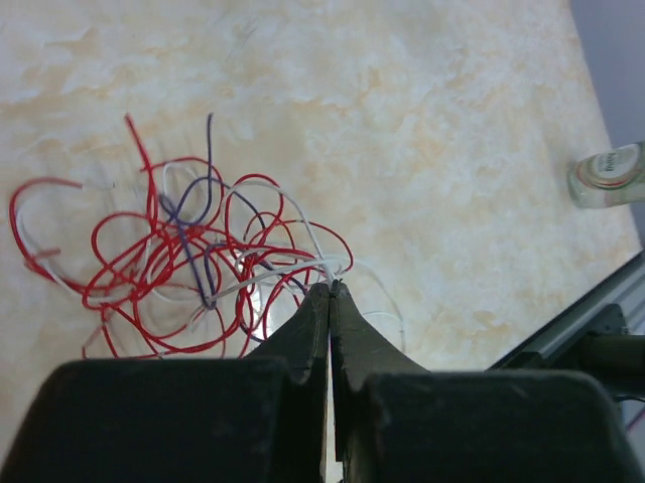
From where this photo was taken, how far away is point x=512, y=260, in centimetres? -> Close to 40.1 centimetres.
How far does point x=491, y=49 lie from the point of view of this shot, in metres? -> Estimated at 0.438 metres.
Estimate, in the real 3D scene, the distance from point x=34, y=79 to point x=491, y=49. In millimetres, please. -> Around 431 millimetres.
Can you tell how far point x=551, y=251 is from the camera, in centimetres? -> The camera is 44.3 centimetres from point x=551, y=251.
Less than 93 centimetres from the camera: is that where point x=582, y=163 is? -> yes
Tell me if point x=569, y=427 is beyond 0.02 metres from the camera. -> yes
